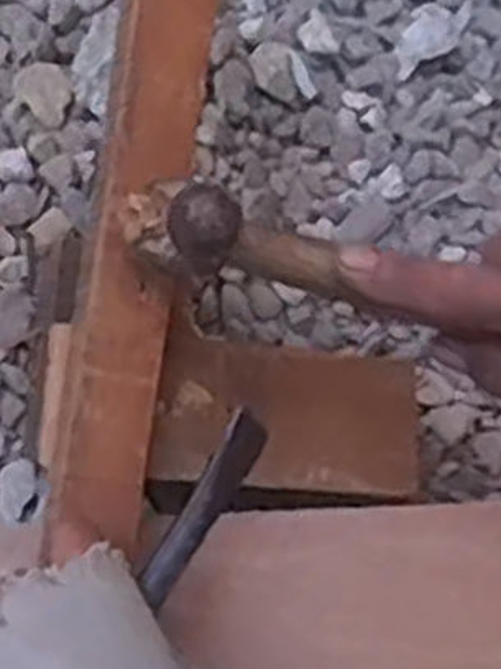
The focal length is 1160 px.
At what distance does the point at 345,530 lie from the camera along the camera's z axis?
1.818 ft

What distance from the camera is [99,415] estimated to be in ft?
1.608

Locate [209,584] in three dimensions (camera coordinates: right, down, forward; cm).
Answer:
(-1.9, 11.8, 54.5)

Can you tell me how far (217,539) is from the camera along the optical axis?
1.798 feet

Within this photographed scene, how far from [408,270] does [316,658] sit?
222mm

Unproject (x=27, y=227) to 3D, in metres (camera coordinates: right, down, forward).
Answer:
(-0.123, -0.059, 0.635)

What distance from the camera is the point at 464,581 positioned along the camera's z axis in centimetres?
55.6

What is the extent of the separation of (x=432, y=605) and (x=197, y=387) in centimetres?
15.3

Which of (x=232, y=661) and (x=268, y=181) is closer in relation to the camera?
(x=232, y=661)

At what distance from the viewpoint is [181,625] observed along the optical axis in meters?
0.542

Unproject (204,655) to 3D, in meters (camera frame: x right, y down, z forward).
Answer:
(-0.022, 0.151, 0.540)

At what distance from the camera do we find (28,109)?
0.654 metres

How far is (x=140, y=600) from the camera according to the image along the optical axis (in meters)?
0.452

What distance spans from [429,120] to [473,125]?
31 millimetres

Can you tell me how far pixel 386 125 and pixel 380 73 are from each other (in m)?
0.035

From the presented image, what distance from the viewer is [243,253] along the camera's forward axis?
0.419m

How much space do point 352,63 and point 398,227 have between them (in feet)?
0.349

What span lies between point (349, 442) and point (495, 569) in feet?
0.302

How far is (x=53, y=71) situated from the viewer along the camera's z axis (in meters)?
0.660
